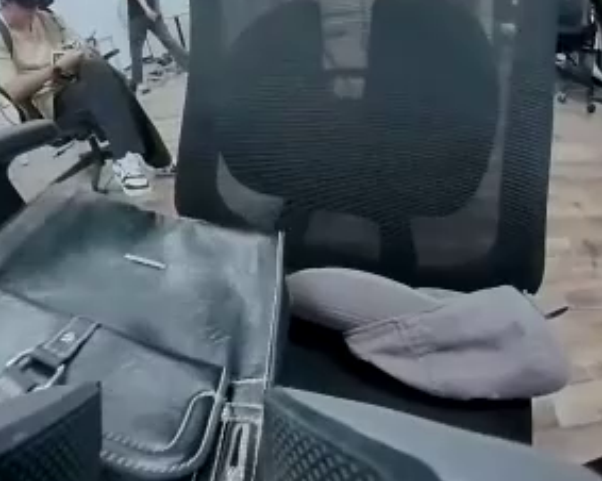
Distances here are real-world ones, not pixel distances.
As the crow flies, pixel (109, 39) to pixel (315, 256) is 5457 millimetres.
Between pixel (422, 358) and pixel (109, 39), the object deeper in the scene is pixel (109, 39).
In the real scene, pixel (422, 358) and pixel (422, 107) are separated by 247 millimetres, point to point.
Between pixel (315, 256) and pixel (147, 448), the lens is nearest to pixel (147, 448).
